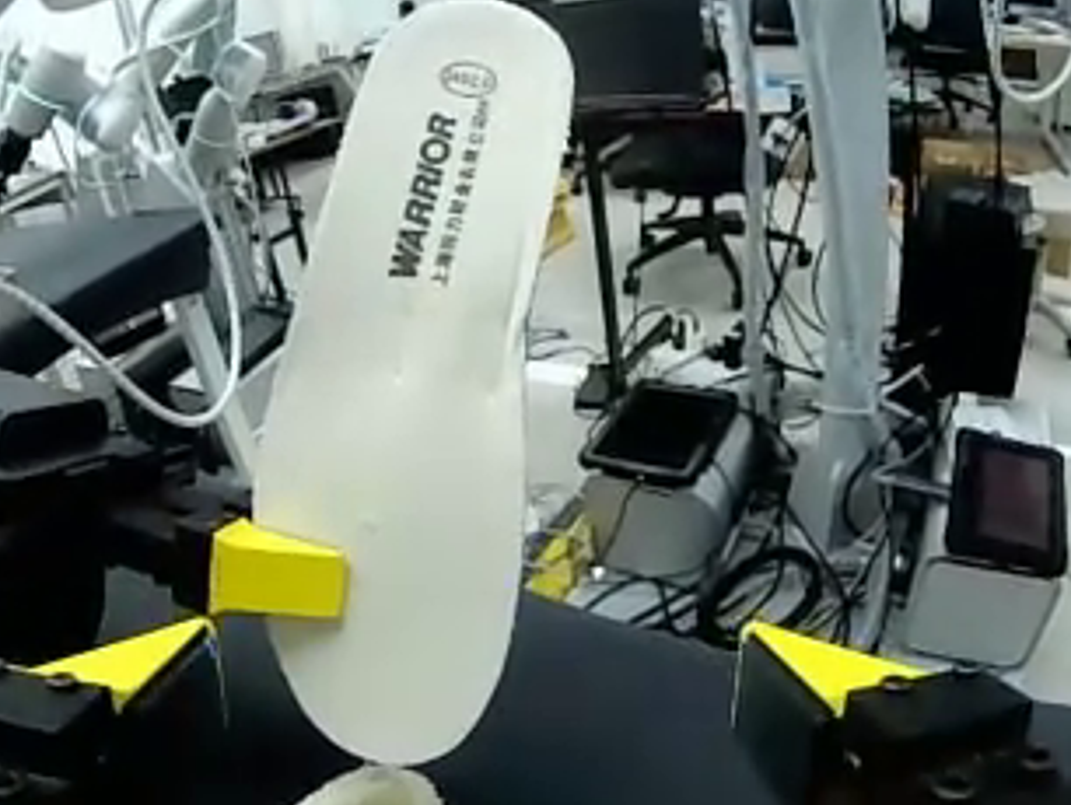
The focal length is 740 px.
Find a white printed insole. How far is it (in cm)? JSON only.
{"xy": [393, 418], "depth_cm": 21.1}
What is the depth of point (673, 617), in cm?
112.6
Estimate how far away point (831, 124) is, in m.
0.78
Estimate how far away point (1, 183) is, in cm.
120.5
